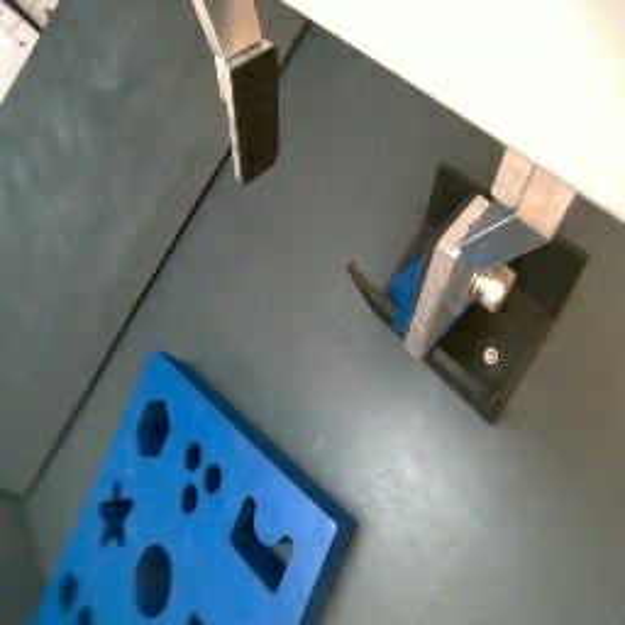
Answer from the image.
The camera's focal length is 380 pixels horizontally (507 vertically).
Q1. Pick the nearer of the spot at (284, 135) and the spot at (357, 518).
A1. the spot at (357, 518)

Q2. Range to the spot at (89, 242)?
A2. 45.2 cm

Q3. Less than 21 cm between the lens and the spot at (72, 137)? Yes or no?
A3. no

